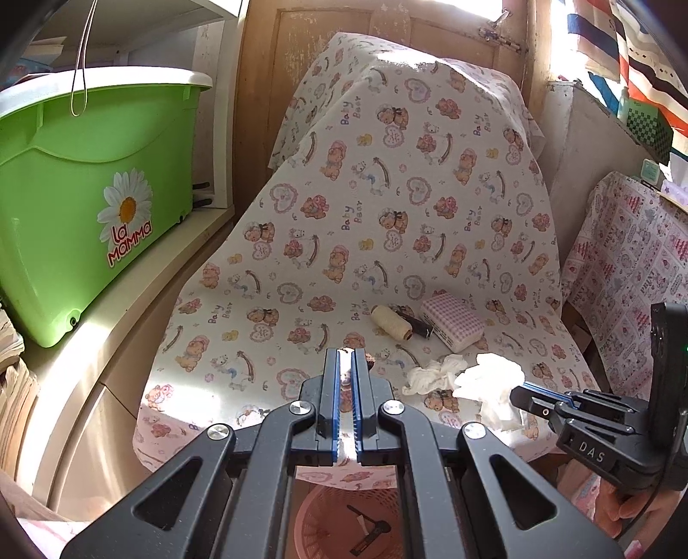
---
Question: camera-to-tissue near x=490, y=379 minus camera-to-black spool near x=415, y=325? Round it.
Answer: -4in

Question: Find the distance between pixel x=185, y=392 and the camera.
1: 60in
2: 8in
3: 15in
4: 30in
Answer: 2

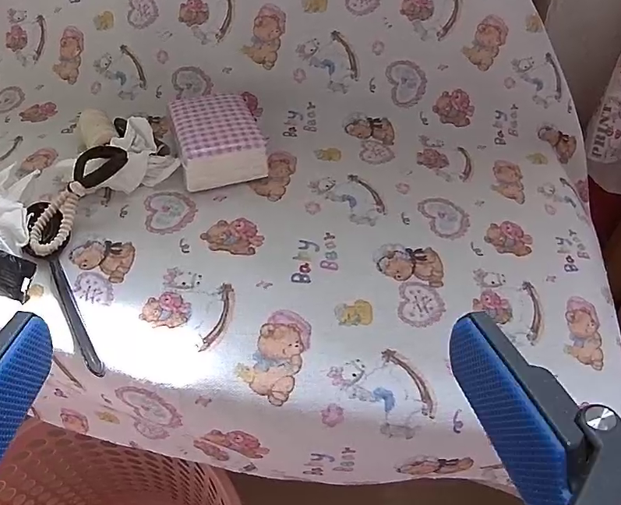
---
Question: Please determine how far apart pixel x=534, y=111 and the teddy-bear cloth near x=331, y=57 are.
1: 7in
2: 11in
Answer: 1

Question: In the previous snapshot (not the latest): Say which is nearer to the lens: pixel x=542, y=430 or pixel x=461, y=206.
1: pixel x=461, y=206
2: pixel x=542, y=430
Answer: 2

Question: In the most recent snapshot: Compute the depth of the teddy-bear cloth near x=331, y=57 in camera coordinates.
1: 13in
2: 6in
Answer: 1

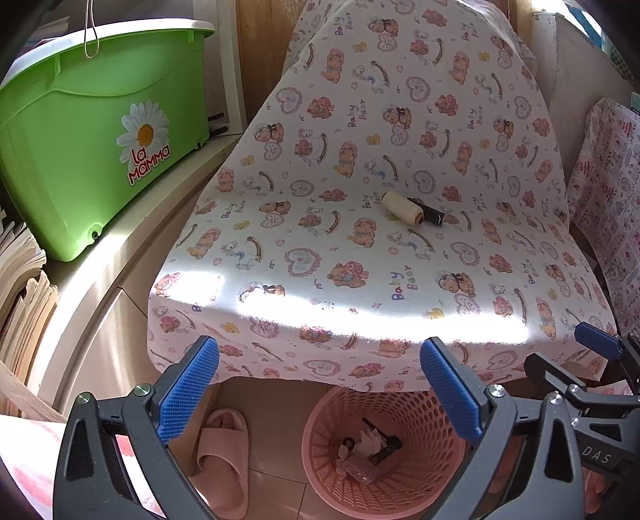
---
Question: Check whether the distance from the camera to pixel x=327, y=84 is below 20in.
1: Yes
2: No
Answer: 1

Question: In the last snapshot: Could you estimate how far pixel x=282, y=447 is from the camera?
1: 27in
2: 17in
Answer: 2

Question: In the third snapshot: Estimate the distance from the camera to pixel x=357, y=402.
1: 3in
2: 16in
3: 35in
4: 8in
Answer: 2

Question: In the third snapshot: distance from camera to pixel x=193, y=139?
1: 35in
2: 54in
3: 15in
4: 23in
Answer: 3

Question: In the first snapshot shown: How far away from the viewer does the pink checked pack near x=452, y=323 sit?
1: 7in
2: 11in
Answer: 2

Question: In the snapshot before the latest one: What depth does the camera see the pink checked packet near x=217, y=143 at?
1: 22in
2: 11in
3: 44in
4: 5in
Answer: 2

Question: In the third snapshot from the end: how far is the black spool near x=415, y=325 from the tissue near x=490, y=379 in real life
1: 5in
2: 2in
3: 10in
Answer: 1

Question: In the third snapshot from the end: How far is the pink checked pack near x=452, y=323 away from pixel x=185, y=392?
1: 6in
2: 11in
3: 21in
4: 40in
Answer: 2

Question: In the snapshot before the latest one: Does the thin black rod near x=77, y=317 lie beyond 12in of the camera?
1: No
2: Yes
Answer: 1

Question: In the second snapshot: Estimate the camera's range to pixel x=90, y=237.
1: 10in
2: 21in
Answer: 1

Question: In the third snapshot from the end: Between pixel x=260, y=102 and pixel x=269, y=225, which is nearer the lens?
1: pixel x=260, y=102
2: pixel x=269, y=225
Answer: 2

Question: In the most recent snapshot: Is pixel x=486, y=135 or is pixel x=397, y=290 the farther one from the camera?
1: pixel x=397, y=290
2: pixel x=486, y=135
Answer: 2

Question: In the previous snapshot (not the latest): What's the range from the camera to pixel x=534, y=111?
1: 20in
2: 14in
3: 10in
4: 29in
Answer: 2

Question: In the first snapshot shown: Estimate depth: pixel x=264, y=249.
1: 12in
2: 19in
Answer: 1

